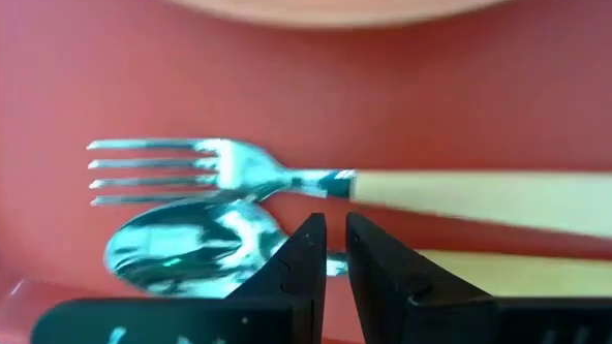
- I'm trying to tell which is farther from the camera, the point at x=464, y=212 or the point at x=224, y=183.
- the point at x=224, y=183
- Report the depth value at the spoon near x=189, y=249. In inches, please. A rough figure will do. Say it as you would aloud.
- five inches
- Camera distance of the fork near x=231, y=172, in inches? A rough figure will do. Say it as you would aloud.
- five inches
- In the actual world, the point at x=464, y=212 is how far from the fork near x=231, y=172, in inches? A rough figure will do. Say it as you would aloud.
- three inches
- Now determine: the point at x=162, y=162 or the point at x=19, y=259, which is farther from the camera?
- the point at x=19, y=259
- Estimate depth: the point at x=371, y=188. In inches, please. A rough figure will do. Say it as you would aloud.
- four inches
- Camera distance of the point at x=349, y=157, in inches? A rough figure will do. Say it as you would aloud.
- five inches
